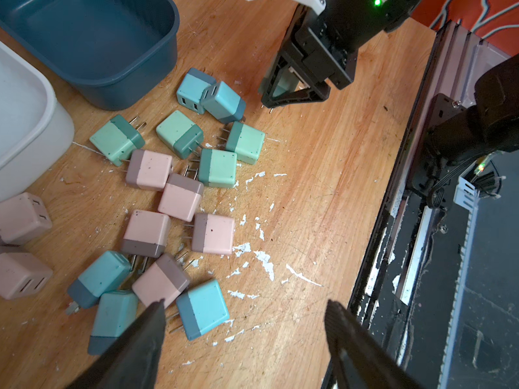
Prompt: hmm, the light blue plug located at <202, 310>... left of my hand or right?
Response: left

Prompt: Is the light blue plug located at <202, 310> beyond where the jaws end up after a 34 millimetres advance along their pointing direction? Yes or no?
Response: yes

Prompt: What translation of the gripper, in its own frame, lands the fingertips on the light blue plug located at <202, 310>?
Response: left: 41 millimetres, down: 114 millimetres, forward: 82 millimetres

